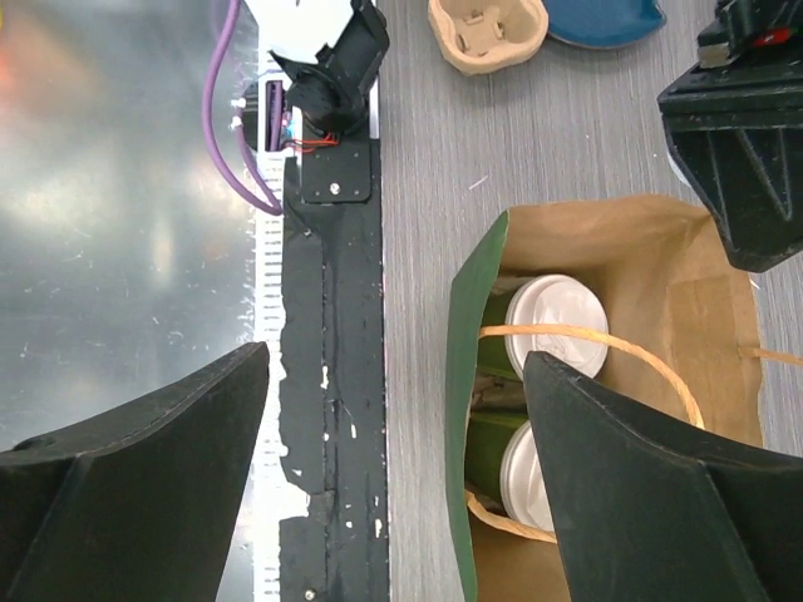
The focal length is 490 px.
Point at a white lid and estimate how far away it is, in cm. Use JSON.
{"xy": [525, 502], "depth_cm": 33.5}
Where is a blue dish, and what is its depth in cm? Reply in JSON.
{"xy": [590, 24], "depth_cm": 50.4}
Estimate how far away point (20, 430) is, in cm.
48.5
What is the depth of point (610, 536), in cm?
8.8
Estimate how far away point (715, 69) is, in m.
0.146
